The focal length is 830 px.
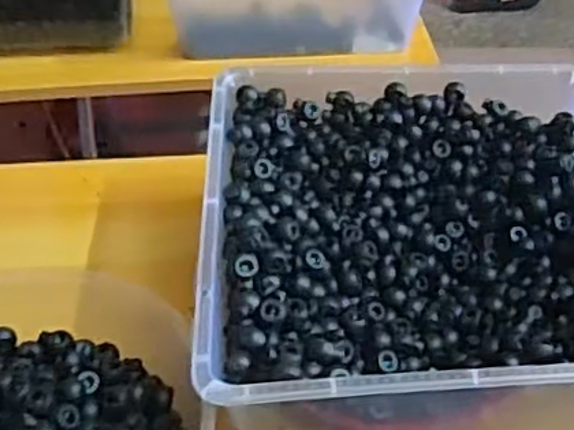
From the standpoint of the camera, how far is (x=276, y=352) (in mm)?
494

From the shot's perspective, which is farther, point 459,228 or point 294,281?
point 459,228

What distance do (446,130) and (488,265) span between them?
114 mm

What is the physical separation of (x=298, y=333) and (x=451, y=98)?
24.5cm

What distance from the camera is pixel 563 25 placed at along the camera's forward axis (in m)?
1.74

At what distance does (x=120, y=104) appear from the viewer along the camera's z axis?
1.47 metres

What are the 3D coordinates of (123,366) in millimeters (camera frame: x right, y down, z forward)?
(-104, 99, 569)

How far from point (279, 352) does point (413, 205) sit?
7.19 inches

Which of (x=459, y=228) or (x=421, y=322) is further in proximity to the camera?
(x=459, y=228)

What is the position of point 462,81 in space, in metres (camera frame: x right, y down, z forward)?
(0.141, -0.107, 0.648)

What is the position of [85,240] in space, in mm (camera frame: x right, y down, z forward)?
(-165, 21, 726)

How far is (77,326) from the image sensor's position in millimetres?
657

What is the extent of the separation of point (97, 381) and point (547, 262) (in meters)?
0.32

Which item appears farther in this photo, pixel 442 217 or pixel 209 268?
pixel 442 217

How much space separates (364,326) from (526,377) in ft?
0.41

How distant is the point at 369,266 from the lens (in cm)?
57.4

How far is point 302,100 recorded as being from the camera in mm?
647

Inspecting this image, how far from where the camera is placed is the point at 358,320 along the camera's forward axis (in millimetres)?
542

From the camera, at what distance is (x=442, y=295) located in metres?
0.58

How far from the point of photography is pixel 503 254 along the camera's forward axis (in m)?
0.60

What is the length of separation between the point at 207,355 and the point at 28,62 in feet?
1.68
